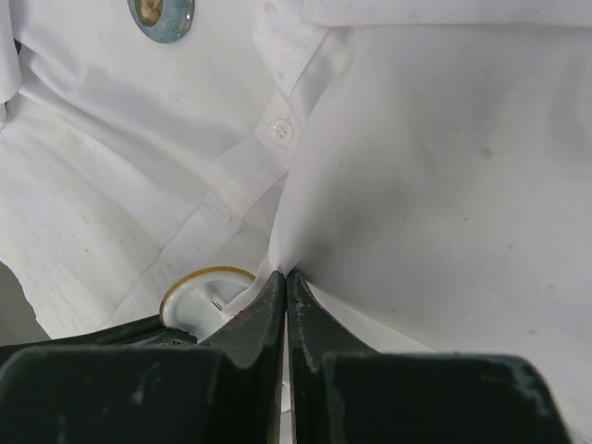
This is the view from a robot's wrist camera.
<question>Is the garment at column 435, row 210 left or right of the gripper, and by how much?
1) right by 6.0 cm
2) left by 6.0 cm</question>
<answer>1) right by 6.0 cm</answer>
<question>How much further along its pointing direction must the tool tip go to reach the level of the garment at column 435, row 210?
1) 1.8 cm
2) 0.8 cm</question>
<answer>1) 1.8 cm</answer>
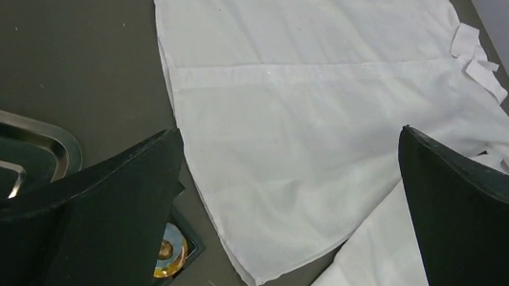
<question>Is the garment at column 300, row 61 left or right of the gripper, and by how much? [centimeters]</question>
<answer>Right by 1.9 cm</answer>
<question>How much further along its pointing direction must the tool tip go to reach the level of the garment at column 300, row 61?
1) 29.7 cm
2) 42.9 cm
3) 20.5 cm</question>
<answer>1) 29.7 cm</answer>
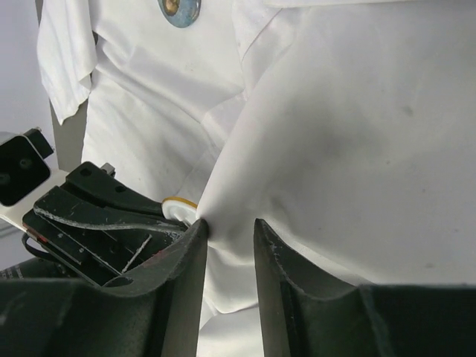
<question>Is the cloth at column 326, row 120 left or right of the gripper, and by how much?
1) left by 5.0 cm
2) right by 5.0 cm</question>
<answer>2) right by 5.0 cm</answer>
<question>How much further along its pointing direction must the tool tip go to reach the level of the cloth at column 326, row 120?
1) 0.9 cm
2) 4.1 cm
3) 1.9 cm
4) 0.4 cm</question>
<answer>2) 4.1 cm</answer>
